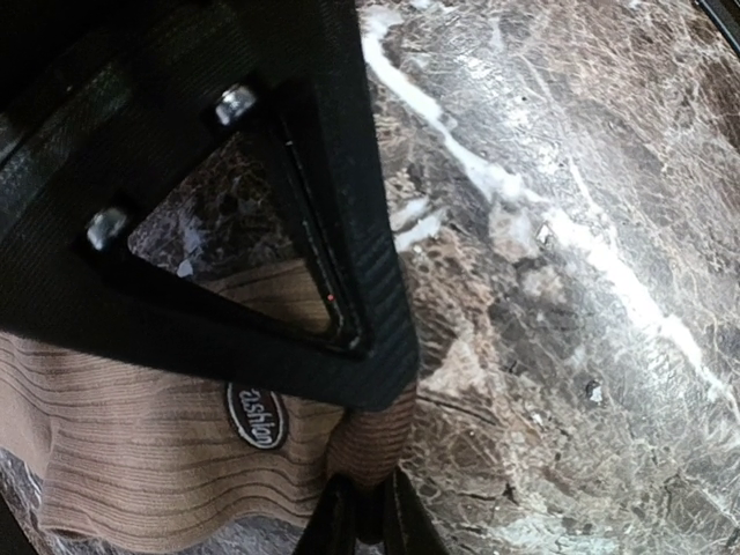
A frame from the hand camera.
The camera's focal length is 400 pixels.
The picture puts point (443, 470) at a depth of 9.2 cm.
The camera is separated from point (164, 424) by 9.0 cm.
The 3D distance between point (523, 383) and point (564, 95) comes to 7.1 cm.
